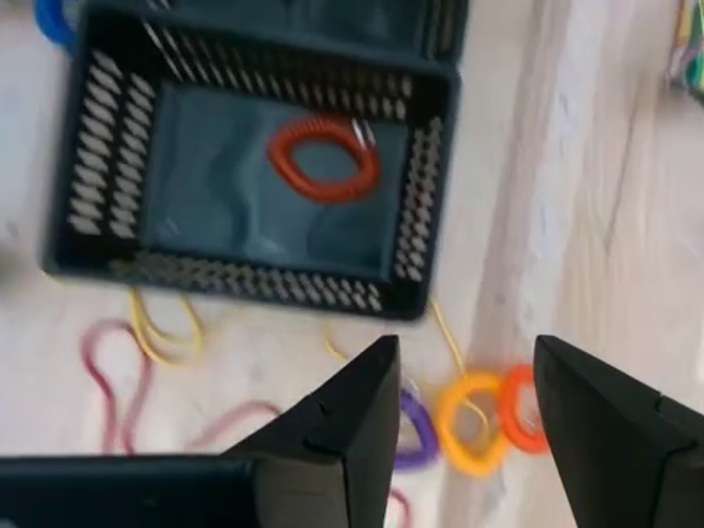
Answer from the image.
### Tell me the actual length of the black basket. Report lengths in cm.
Around 15.3 cm.

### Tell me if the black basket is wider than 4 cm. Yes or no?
Yes.

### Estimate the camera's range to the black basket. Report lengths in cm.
Around 22.4 cm.

